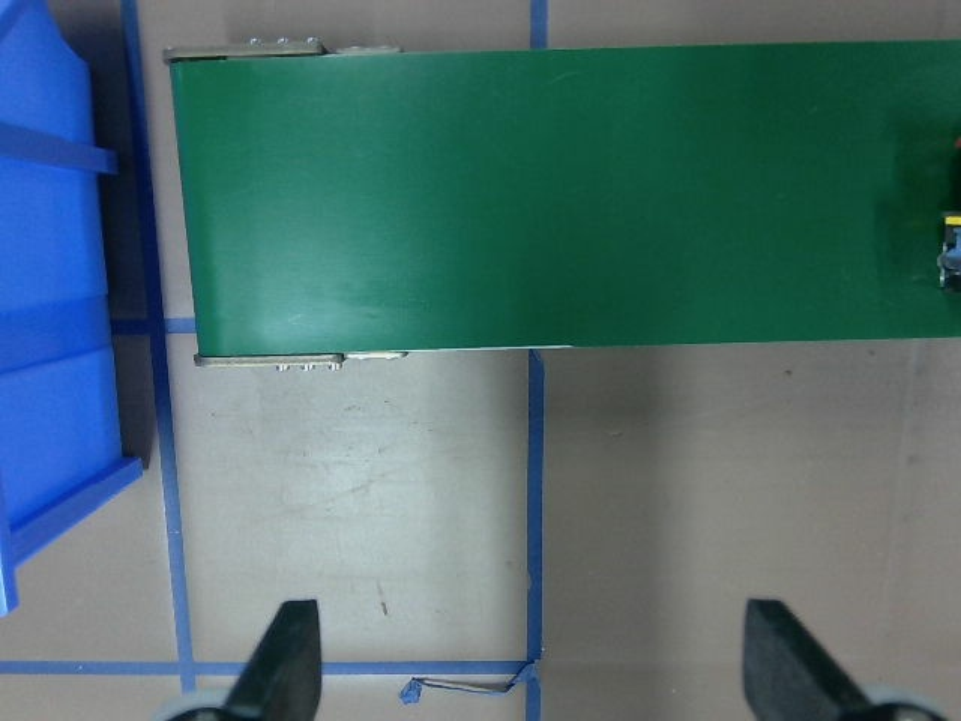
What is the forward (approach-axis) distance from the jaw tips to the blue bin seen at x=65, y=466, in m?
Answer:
About 0.222 m.
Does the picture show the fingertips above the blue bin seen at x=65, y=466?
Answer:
No.
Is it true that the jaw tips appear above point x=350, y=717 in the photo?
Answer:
Yes.
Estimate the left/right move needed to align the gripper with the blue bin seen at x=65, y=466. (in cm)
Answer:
Left 24.7 cm.
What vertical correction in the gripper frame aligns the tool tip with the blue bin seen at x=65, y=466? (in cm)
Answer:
Down 2.5 cm.
